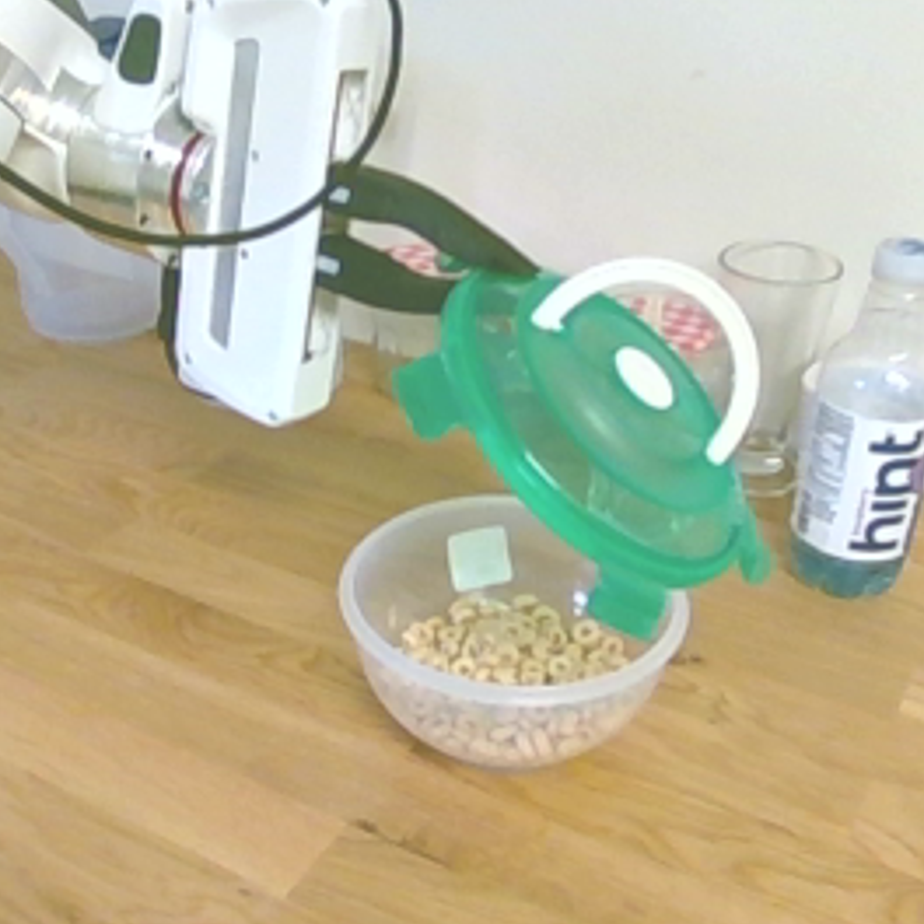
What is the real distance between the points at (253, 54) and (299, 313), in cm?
11.4
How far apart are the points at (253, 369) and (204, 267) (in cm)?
5.3
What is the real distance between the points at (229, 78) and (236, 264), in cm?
8.2
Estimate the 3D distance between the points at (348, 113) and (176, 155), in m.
0.08
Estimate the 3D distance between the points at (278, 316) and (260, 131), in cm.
8.3
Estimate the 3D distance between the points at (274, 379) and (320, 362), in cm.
2.6
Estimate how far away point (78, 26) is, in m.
0.63
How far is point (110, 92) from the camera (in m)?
0.62
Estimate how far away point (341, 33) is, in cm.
57.4
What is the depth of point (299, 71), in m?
0.58
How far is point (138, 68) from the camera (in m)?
0.61
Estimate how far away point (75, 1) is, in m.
0.64
